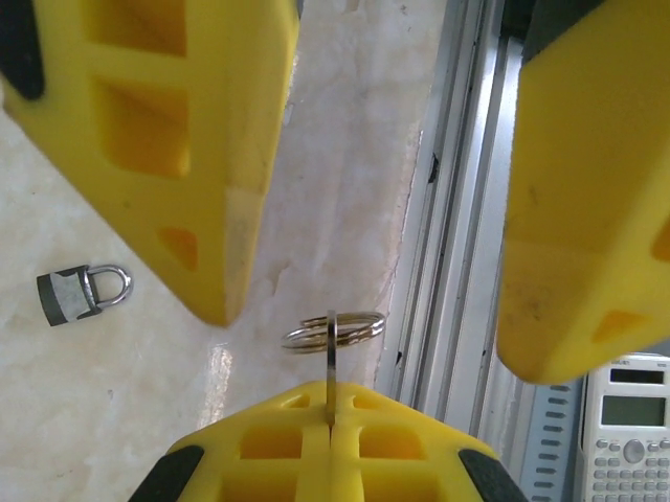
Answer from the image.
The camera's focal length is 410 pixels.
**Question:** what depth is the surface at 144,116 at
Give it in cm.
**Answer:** 5.0 centimeters.

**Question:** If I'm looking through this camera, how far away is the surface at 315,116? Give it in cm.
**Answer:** 28.8 centimeters.

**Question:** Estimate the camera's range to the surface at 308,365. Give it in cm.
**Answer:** 28.6 centimeters.

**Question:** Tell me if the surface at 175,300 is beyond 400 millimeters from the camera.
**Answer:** No.

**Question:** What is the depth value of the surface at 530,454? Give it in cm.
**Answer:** 31.6 centimeters.

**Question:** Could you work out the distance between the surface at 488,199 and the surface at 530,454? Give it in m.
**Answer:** 0.200 meters.

